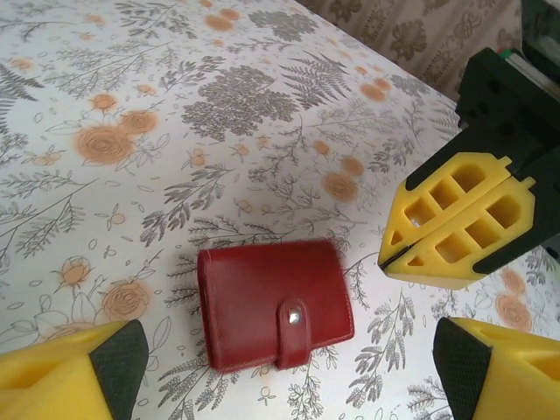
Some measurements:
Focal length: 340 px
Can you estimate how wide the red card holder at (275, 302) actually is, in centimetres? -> 9.8 cm
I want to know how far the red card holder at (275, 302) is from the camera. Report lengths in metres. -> 0.211 m
